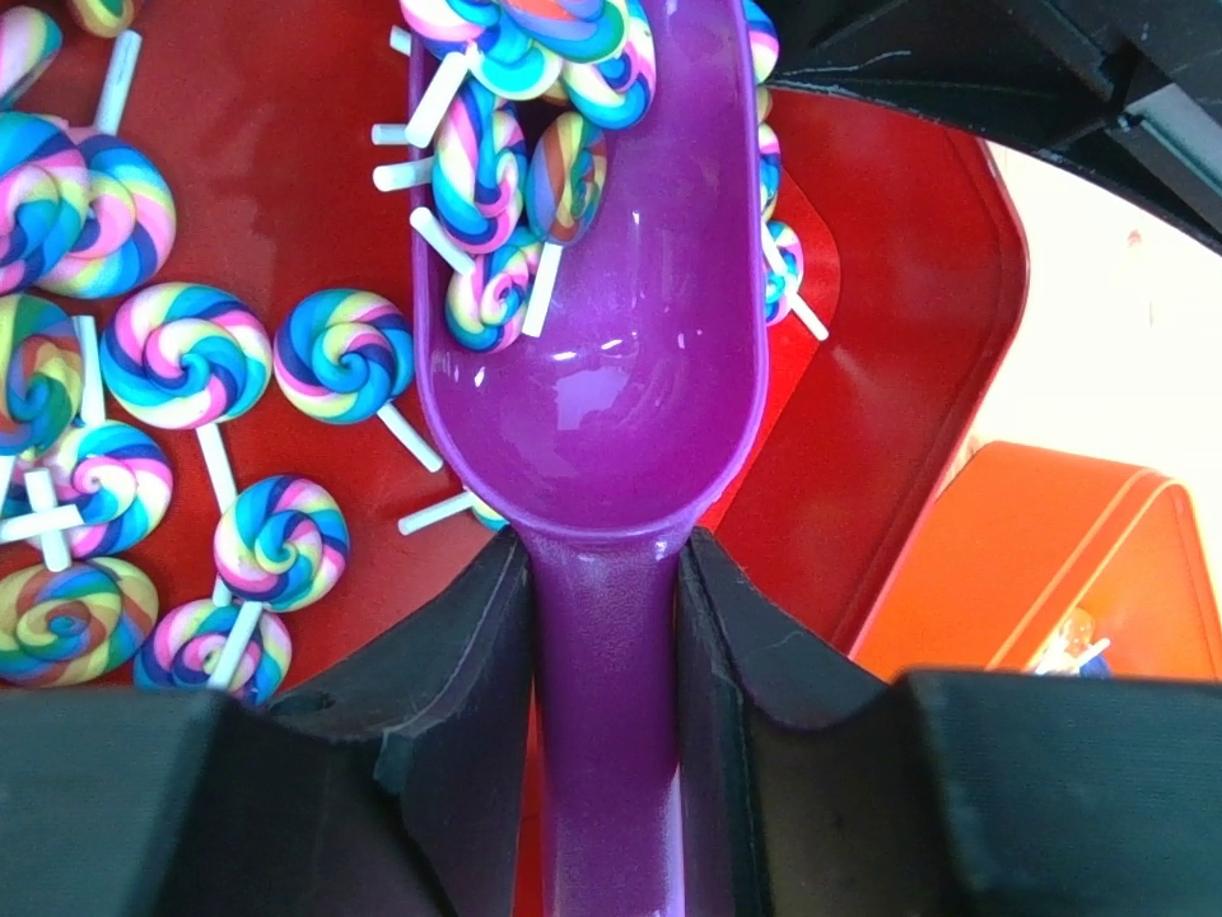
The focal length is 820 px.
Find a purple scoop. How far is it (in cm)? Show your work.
Location: (619, 381)
Endpoints: (452, 467), (745, 453)
Apparent size = sqrt((745 - 452)**2 + (467 - 453)**2) = 293 px
True size ~ 4.1 cm
Distance = focal length * true size / apparent size = 820 * 4.1 / 293 = 11.5 cm
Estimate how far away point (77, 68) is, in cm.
13.9
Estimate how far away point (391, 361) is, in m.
0.16
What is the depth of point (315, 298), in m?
0.16
